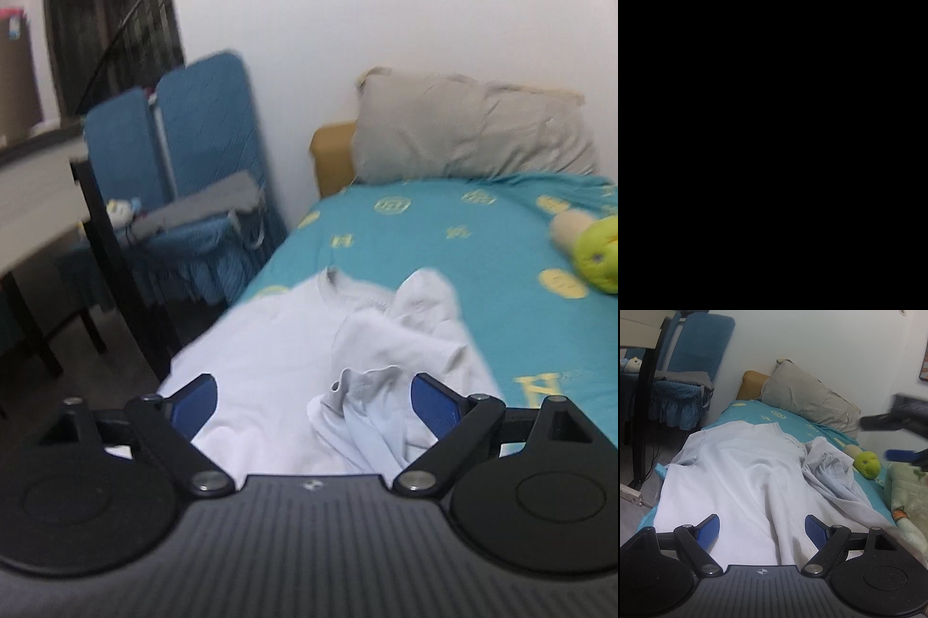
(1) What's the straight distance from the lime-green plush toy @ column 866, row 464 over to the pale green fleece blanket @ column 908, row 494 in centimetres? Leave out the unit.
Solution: 24.6
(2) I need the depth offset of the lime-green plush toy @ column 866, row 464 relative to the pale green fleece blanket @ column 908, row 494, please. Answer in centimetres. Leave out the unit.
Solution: 23.1
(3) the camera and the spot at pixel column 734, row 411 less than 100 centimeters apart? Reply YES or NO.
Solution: YES.
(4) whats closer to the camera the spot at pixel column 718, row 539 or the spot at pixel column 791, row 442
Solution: spot at pixel column 718, row 539
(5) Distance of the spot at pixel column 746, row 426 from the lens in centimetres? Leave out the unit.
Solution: 45.2
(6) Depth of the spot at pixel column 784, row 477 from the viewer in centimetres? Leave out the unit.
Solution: 28.0
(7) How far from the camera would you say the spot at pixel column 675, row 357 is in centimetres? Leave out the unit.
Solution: 88.0
